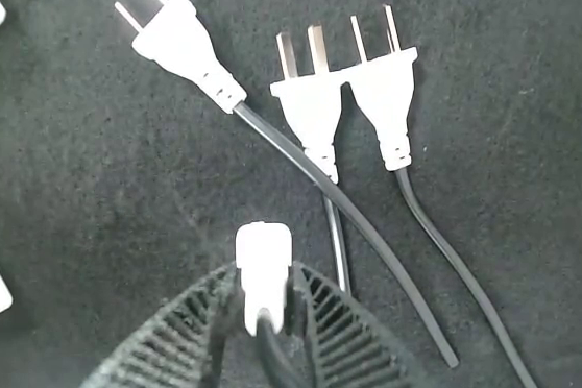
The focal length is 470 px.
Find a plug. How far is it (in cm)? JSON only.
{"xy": [262, 252], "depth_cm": 12.5}
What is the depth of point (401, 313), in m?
0.180
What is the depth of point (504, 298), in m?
0.177
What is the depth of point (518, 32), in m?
0.161
